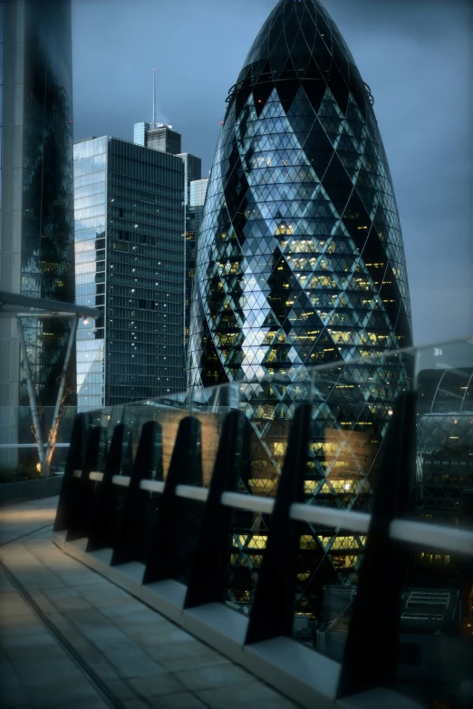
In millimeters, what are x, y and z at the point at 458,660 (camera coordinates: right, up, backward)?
(894, -1229, -3189)

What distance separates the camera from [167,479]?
22.7 feet

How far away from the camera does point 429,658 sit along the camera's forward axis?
3.38 meters

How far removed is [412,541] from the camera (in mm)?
3426

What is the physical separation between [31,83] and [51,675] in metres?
30.2

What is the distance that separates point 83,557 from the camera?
9.43m

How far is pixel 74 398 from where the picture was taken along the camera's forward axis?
33000 millimetres

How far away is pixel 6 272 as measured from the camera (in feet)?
102

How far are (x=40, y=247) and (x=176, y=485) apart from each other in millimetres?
28967

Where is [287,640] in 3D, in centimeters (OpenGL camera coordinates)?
(30, -167, -464)

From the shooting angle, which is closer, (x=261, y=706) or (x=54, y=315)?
(x=261, y=706)

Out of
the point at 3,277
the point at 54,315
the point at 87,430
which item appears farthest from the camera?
the point at 3,277

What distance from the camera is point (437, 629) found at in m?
3.33

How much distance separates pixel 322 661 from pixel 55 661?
1.75 m

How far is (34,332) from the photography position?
115ft

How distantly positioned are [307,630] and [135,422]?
452 centimetres

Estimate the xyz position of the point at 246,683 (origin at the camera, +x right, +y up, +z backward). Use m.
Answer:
(0.05, -1.82, -4.39)

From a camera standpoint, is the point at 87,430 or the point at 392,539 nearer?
the point at 392,539

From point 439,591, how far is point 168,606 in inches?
133

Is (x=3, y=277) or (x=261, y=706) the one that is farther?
(x=3, y=277)

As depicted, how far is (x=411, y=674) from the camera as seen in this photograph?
3471 millimetres

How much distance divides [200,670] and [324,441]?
5.02ft

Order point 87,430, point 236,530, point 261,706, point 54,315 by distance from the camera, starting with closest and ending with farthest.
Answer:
1. point 261,706
2. point 236,530
3. point 87,430
4. point 54,315
